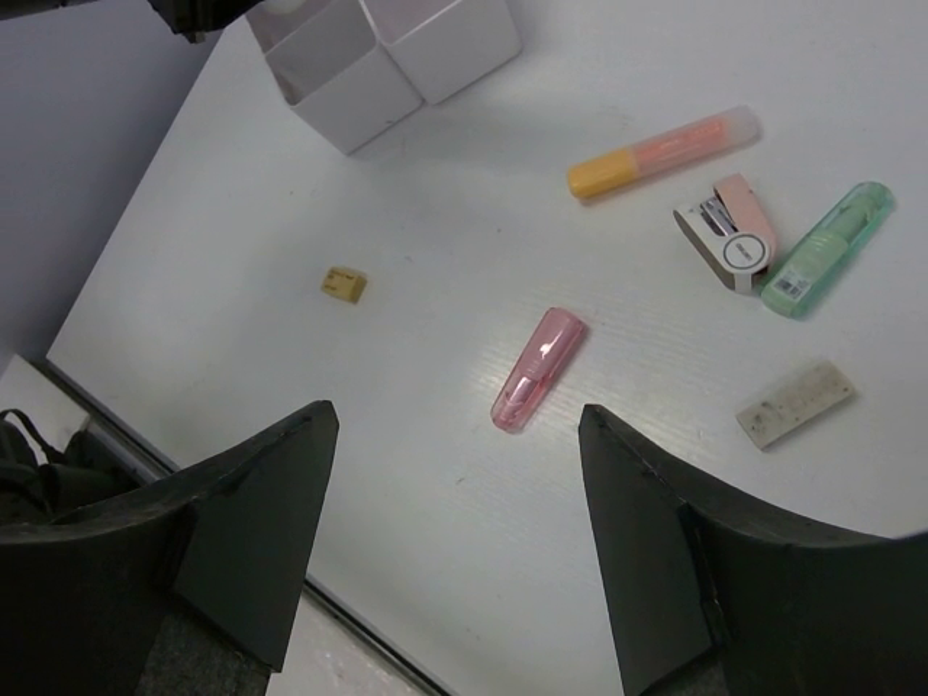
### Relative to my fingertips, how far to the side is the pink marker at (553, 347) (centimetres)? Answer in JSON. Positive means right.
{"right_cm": 5.2}

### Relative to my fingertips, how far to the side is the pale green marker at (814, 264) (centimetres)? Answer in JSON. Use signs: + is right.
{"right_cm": 18.5}

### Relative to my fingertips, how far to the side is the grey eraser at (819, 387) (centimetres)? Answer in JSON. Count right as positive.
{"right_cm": 17.8}

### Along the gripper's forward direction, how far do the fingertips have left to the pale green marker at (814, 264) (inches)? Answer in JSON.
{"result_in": 5.7}

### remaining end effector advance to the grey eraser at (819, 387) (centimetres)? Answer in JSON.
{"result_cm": 8.6}

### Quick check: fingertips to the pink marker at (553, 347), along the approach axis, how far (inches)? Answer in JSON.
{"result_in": 5.7}

